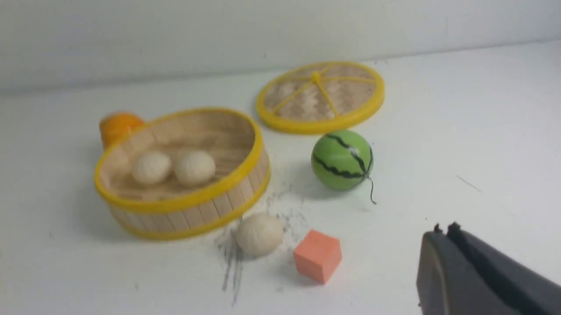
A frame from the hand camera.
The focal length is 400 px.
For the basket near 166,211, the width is 0.203 metres.
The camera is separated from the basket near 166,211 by 0.453 metres.
